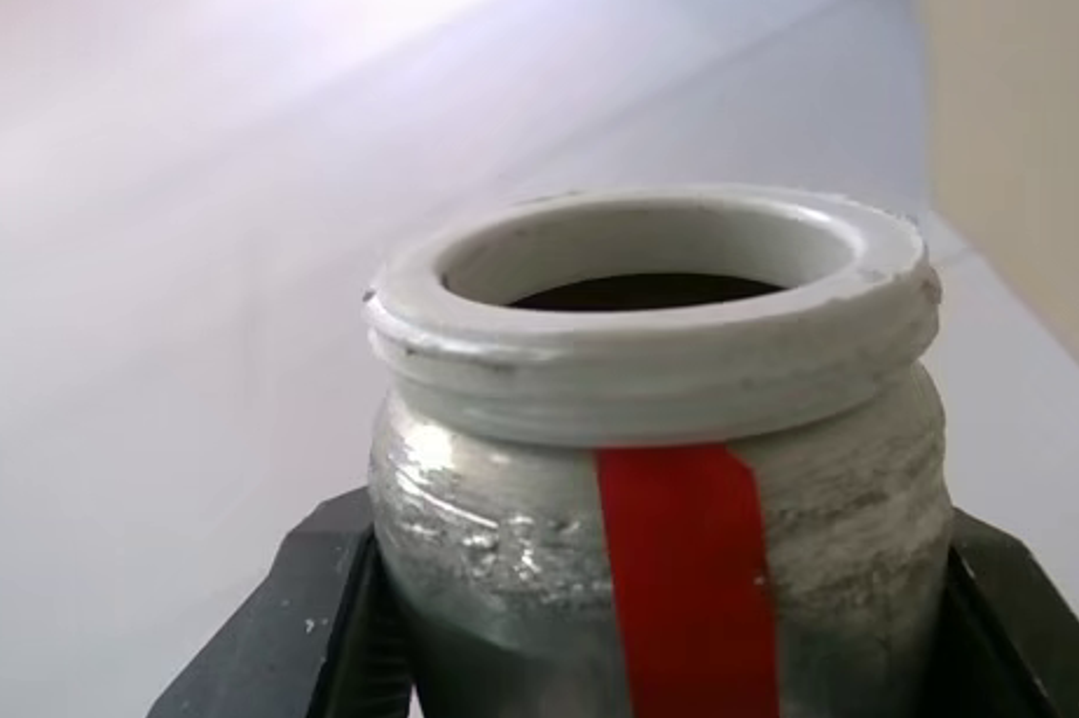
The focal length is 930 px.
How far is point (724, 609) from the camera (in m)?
0.061
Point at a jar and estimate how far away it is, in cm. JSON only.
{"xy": [663, 511], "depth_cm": 5.9}
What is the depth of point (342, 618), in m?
0.068
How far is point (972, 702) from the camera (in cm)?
6.9
